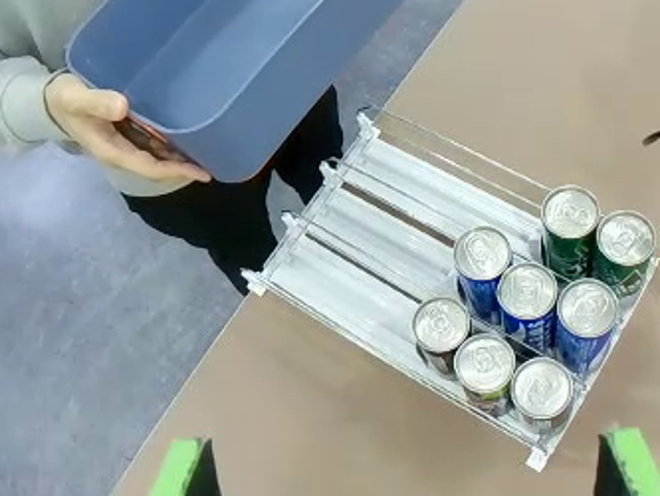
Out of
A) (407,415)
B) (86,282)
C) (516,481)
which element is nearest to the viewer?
(516,481)

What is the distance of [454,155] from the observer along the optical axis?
0.81 metres

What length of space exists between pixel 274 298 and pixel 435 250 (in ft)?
0.61

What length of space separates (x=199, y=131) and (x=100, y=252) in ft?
5.21

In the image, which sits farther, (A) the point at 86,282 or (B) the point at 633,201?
(A) the point at 86,282

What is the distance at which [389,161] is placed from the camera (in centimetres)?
82.3

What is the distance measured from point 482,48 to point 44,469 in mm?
1578

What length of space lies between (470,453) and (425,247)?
0.23 meters

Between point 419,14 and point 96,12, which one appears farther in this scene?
point 419,14

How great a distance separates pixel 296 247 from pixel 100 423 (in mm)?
1221

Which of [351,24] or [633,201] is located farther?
[633,201]

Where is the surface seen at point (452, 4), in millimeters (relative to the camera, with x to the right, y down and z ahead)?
(364, -739, 2061)

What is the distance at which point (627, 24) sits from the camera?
81.2 cm

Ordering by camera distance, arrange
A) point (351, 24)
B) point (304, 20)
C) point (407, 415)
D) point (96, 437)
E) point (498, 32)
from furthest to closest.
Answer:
point (96, 437) → point (498, 32) → point (407, 415) → point (351, 24) → point (304, 20)

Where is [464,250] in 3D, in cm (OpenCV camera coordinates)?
(11.6, 0.3, 61.1)

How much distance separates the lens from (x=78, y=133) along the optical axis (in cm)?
56.8

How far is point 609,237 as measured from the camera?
22.68 inches

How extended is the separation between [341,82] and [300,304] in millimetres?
1370

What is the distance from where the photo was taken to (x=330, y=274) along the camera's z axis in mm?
786

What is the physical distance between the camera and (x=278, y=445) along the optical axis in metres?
0.73

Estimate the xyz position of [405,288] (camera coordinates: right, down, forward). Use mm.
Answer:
(80, 43, 757)

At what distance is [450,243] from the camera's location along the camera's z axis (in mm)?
765

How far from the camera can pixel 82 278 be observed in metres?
1.98
